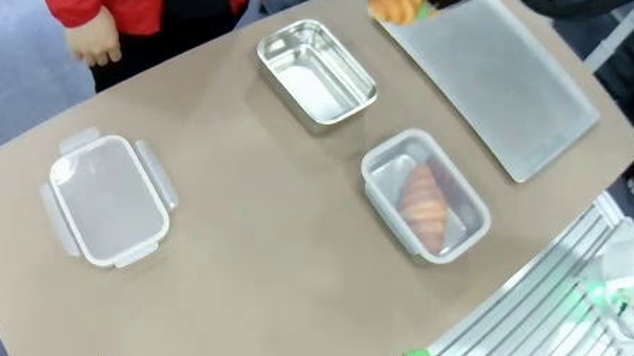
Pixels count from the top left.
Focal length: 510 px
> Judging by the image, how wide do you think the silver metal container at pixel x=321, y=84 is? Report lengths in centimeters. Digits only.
18.2
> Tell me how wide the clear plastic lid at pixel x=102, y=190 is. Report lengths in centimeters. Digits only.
13.5
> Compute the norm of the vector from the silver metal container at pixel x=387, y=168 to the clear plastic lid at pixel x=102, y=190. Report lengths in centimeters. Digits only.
42.9
